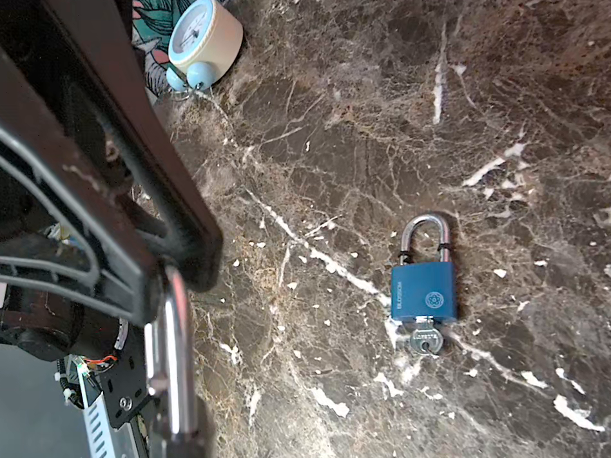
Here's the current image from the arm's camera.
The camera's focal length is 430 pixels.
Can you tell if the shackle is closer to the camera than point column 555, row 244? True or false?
True.
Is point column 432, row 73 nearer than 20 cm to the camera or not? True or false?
False.
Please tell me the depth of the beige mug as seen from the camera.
No beige mug in this image.
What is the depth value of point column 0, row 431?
53.4 cm.
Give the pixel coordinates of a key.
column 421, row 345
